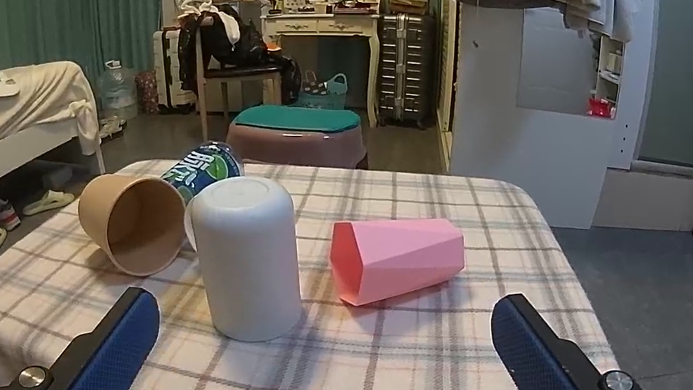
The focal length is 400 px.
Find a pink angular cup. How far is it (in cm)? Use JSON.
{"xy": [386, 258], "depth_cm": 27.7}
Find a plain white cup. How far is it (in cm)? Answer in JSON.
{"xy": [238, 220], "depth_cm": 23.6}
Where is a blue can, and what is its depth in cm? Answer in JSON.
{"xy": [214, 161], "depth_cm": 42.1}
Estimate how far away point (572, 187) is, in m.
1.28
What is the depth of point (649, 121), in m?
1.15
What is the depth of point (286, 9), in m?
2.54
